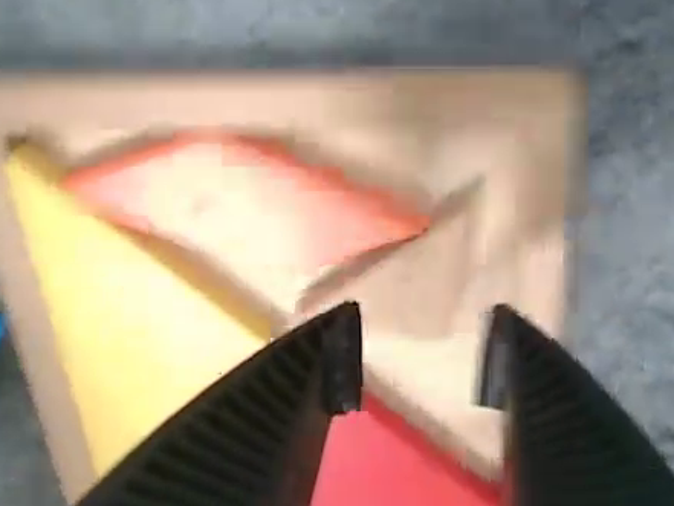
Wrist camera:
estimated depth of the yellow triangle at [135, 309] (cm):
15.7
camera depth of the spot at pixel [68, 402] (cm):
17.0
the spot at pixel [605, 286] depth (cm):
15.1
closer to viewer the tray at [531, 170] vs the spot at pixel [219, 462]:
spot at pixel [219, 462]
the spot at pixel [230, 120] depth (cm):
13.8
